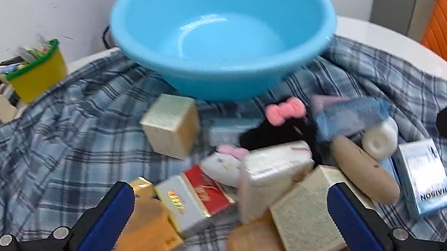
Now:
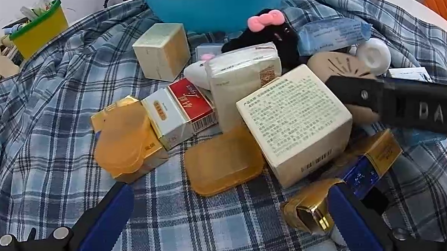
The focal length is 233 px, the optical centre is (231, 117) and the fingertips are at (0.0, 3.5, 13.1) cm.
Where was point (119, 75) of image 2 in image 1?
[126, 146]
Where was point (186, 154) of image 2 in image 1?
[206, 245]
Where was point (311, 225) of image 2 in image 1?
out of view
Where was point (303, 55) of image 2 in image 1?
[322, 141]
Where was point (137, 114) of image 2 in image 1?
[155, 208]
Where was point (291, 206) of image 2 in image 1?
out of view
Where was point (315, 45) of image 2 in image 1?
[332, 130]
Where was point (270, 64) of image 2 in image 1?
[304, 167]
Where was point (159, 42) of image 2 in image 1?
[170, 123]
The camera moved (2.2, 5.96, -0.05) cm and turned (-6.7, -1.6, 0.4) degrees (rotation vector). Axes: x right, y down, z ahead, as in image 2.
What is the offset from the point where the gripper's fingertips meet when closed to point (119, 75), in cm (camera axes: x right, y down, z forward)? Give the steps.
In image 1: (126, 146)
Lens distortion: too large to triangulate
Depth by eye ≈ 27.0 cm
Right of the camera ≈ -14.3 cm
Down from the camera ≈ -5.3 cm
From the fingertips = (right, down, depth) - fingertips = (-14.3, -5.3, 27.0) - (0.0, 3.5, 13.1) = (-14.3, -8.8, 13.9) cm
Between the fingers? no
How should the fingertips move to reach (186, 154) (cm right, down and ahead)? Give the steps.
In image 1: (206, 245)
Lens distortion: too large to triangulate
Depth by eye ≈ 18.8 cm
Right of the camera = (x - centre x) · depth / focal length = (186 - 231) · 18.8 / 233 = -3.6 cm
Down from the camera = (y - centre y) · depth / focal length = (154 - 117) · 18.8 / 233 = 3.0 cm
From the fingertips = (right, down, depth) - fingertips = (-3.6, 3.0, 18.8) - (0.0, 3.5, 13.1) = (-3.6, -0.5, 5.7) cm
Between the fingers? no
